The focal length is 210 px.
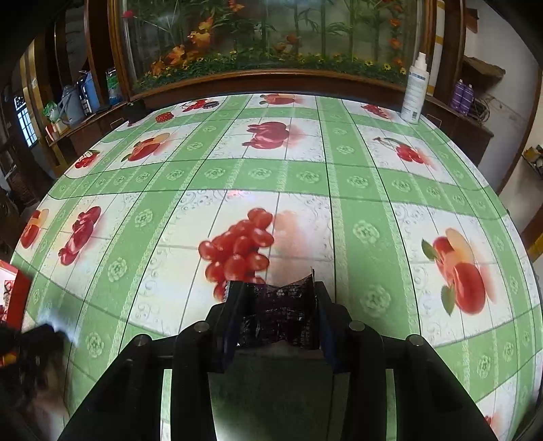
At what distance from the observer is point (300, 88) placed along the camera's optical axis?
35.03 inches

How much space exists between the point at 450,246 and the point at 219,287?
0.660 ft

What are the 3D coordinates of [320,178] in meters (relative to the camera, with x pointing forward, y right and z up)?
(0.202, 0.043, 0.055)

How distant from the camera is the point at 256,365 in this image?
10.0 centimetres

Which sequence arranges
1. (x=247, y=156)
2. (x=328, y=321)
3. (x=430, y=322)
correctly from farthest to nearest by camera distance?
(x=247, y=156)
(x=430, y=322)
(x=328, y=321)

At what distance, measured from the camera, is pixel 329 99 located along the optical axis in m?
0.39

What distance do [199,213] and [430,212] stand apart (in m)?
0.23

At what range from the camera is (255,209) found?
17.5 centimetres

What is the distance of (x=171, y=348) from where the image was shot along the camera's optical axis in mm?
66

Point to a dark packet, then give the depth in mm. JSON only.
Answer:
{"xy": [282, 312], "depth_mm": 102}

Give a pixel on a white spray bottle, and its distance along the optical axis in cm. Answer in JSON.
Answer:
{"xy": [414, 92], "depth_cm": 28.8}

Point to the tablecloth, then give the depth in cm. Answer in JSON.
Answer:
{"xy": [339, 210], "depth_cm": 17.3}

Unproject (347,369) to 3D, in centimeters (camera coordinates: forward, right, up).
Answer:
(6.1, 2.6, -4.9)

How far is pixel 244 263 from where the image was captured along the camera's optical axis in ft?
0.47

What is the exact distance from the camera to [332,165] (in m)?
0.22

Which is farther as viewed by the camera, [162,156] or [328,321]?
[162,156]

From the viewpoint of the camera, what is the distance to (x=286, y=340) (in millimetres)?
101

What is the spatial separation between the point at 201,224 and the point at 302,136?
18.6 cm

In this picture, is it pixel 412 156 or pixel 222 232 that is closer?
pixel 222 232

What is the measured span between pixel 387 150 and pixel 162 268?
11.70 inches
